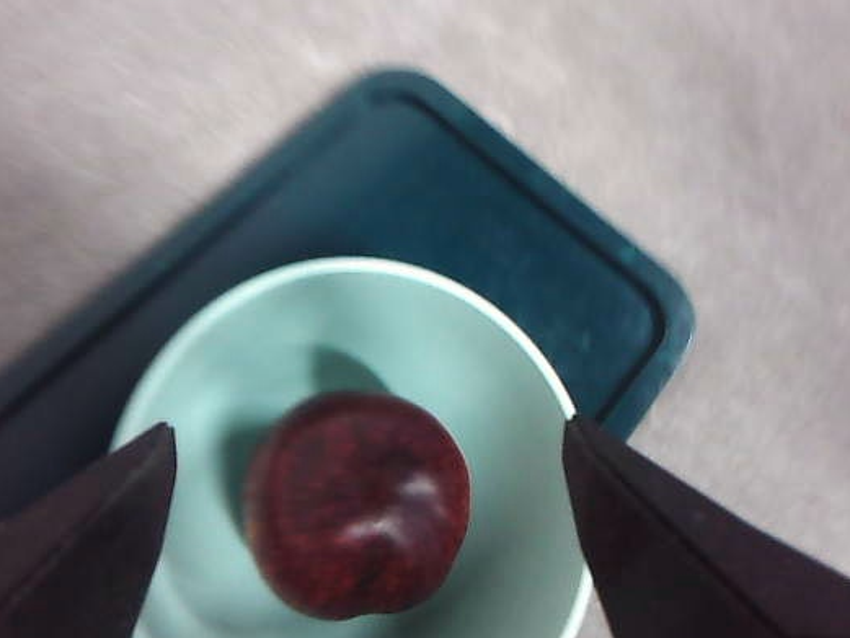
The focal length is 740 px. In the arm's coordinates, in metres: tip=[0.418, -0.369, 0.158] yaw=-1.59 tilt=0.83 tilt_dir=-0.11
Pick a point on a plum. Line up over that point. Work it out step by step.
Plum: at (356, 505)
Where the gripper would land: (350, 505)
Offset right in the image ≈ 0.002 m
Offset up in the image ≈ 0.000 m
Image right, in the arm's axes = (cos(yaw), sin(yaw)) = (cos(-1.59), sin(-1.59)) = (-0.019, -1.000)
Image up, in the arm's axes = (-sin(yaw), cos(yaw)) = (1.000, -0.019)
Move = offset right · image right + offset up · image up = 0.002 · (-0.019, -1.000) + 0.000 · (1.000, -0.019) = (0.000, -0.002) m
Target = tip + move = (0.418, -0.369) + (0.000, -0.002) = (0.418, -0.371) m
Distance to move = √(0.000² + (-0.002)²) = 0.002 m
Lined up before moving (within 0.02 m)? 0.002 < 0.02, so yes
